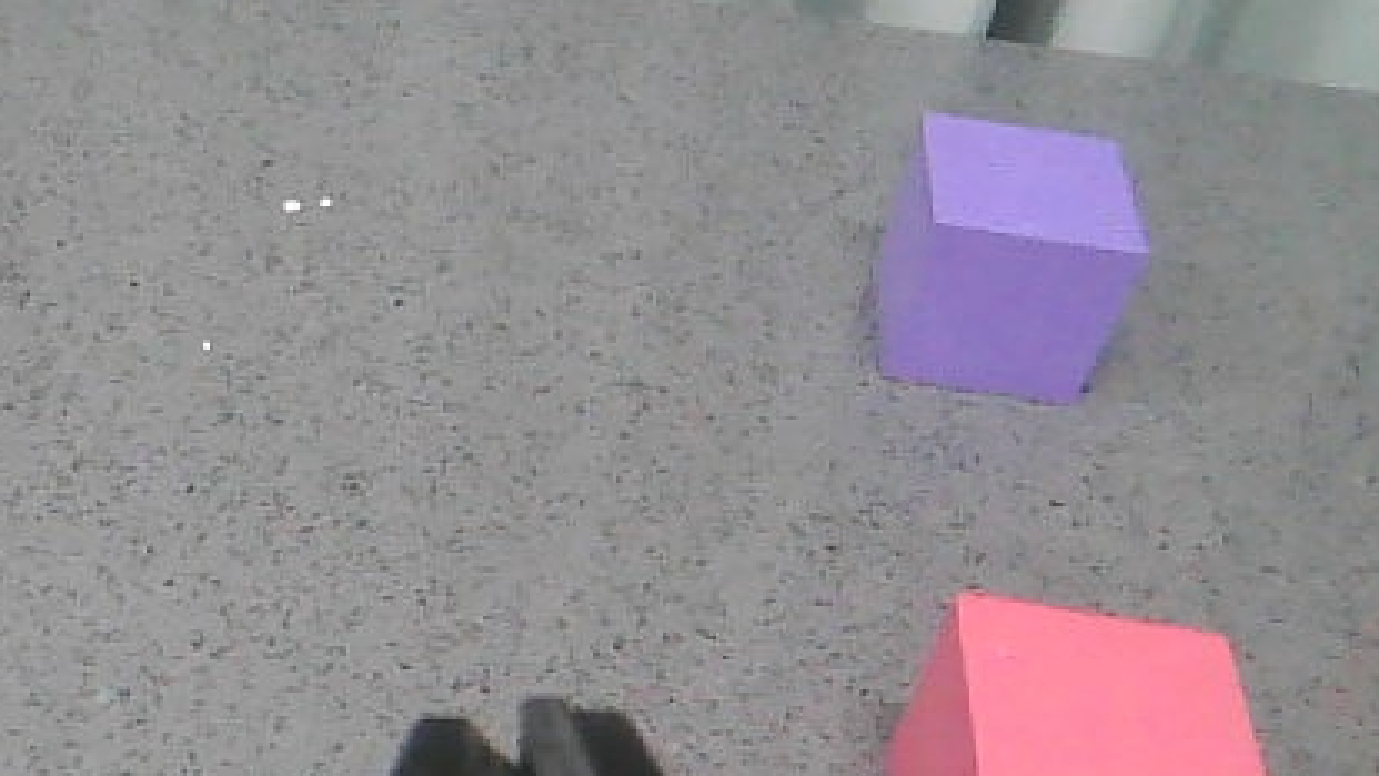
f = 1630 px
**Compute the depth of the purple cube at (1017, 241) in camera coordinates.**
approx. 459 millimetres

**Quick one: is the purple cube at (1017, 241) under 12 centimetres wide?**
yes

